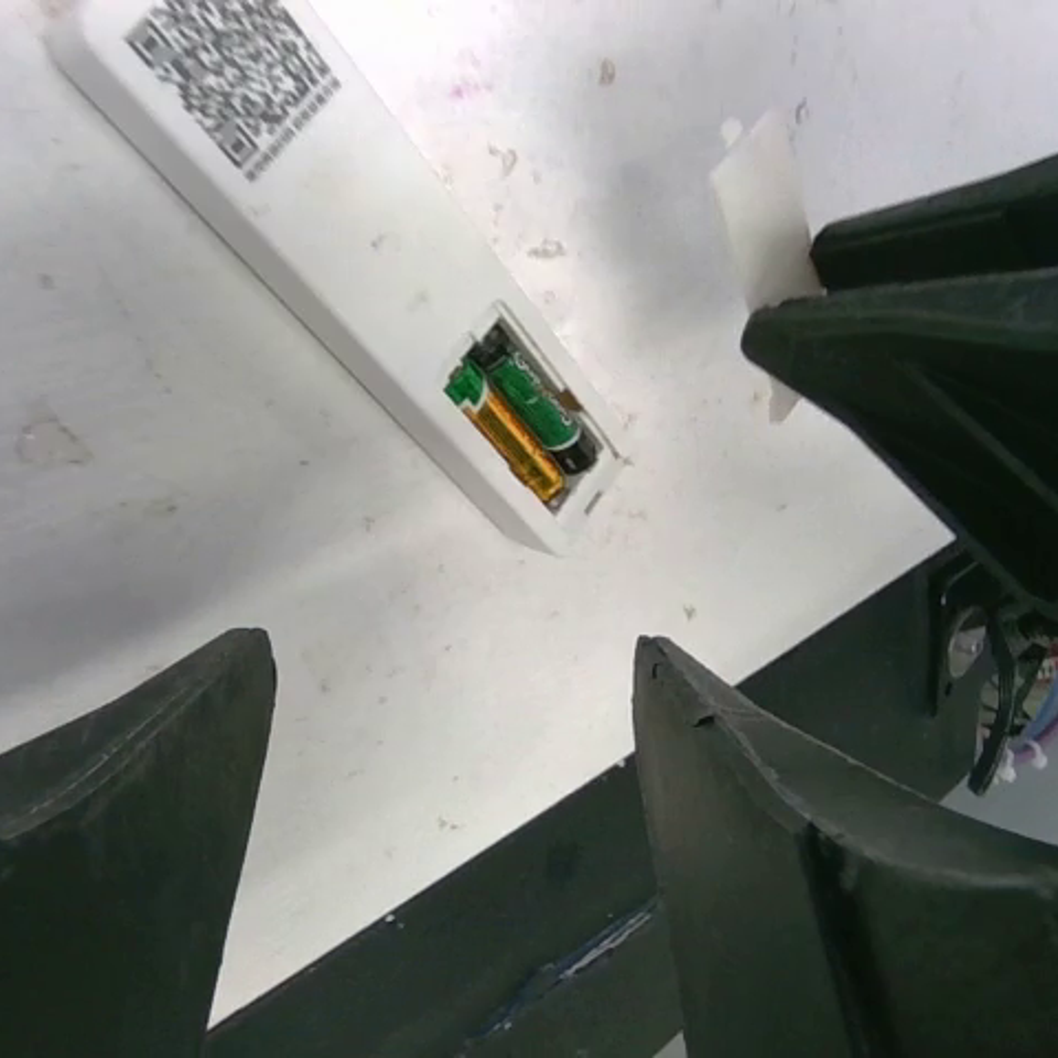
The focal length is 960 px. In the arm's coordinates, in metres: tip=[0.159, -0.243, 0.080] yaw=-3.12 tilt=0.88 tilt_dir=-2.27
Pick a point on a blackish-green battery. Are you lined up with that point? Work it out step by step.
Blackish-green battery: at (549, 419)
Going straight down, the gripper lands at: (253, 548)
Error right in the image ≈ 0.065 m
Error up in the image ≈ 0.024 m
Image right, in the arm's axes = (cos(yaw), sin(yaw)) = (cos(-3.12), sin(-3.12)) = (-1.000, -0.022)
Image up, in the arm's axes = (-sin(yaw), cos(yaw)) = (0.022, -1.000)
Move = error right × image right + error up × image up = 0.065 × (-1.000, -0.022) + 0.024 × (0.022, -1.000) = (-0.064, -0.025) m
New position = tip + move = (0.159, -0.243) + (-0.064, -0.025) = (0.095, -0.268) m
Length of the move = √((-0.064)² + (-0.025)²) = 0.069 m
Lined up (within 0.02 m)? 0.069 ≥ 0.02, so no
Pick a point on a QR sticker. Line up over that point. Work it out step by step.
QR sticker: at (225, 49)
Going straight down, the gripper lands at: (253, 548)
Error right in the image ≈ -0.010 m
Error up in the image ≈ 0.091 m
Image right, in the arm's axes = (cos(yaw), sin(yaw)) = (cos(-3.12), sin(-3.12)) = (-1.000, -0.022)
Image up, in the arm's axes = (-sin(yaw), cos(yaw)) = (0.022, -1.000)
Move = error right × image right + error up × image up = -0.010 × (-1.000, -0.022) + 0.091 × (0.022, -1.000) = (0.012, -0.091) m
New position = tip + move = (0.159, -0.243) + (0.012, -0.091) = (0.171, -0.334) m
Length of the move = √(0.012² + (-0.091)²) = 0.092 m
Lined up before the move (within 0.02 m)? 0.092 ≥ 0.02, so no
